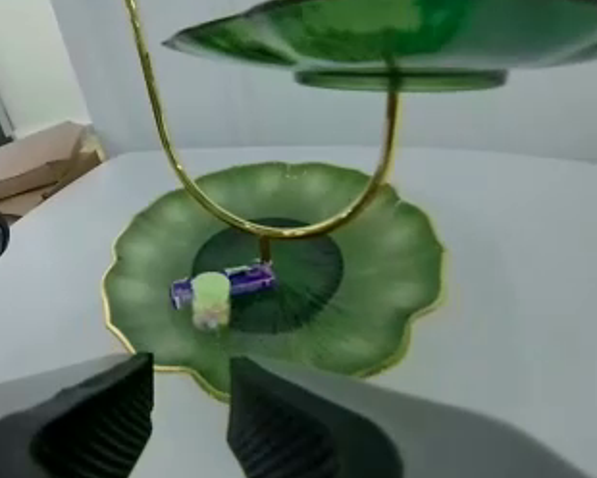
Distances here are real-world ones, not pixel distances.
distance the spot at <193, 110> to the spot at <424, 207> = 18.2 in
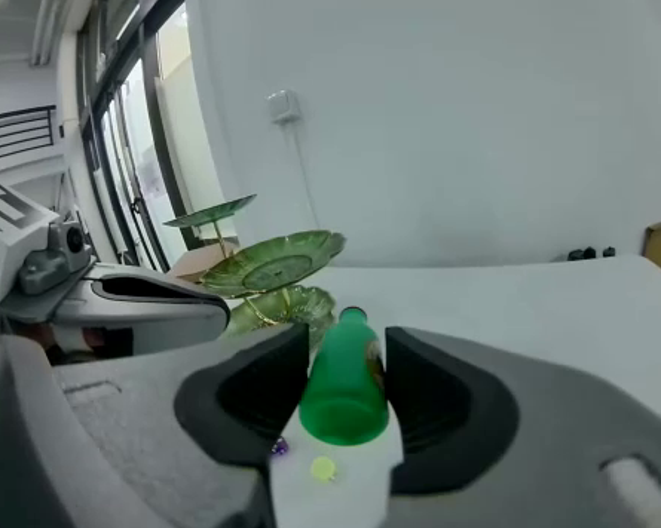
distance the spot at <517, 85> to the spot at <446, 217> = 15.5 in
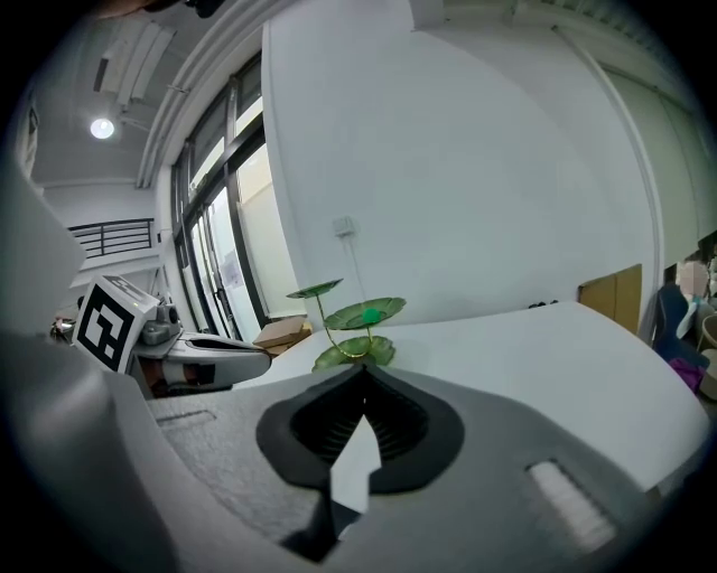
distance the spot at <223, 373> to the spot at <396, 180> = 32.7 in
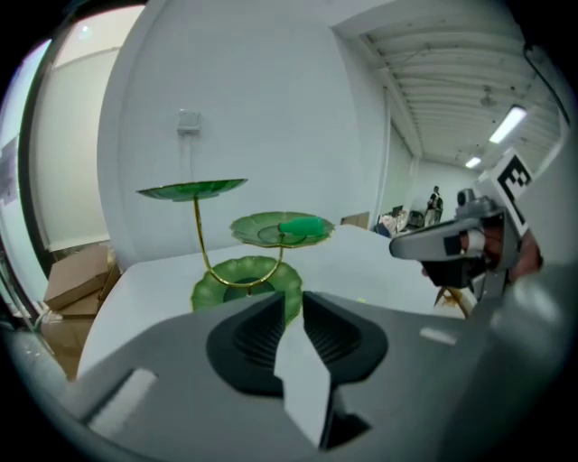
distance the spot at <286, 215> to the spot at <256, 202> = 13.6 in
